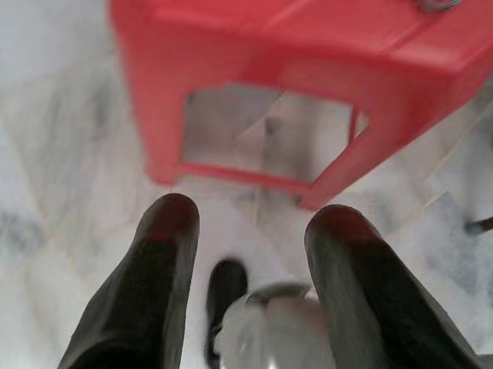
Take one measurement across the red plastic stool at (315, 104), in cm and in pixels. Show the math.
True size ≈ 26.0 cm
Endpoints: (133, 104), (463, 104)
Size in the image = 463 − 133 = 330 px
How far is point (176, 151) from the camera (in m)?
0.44
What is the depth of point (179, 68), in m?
0.24
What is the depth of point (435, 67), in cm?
22.4
